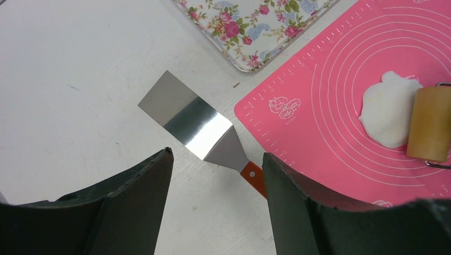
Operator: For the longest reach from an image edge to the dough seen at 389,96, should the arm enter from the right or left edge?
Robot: Left
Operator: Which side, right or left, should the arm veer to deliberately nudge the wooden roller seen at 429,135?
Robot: Right
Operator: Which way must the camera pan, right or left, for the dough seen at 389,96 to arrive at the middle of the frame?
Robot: Right
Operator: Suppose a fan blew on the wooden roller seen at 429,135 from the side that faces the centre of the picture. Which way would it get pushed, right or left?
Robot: Right
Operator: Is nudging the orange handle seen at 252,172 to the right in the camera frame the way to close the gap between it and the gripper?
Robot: No
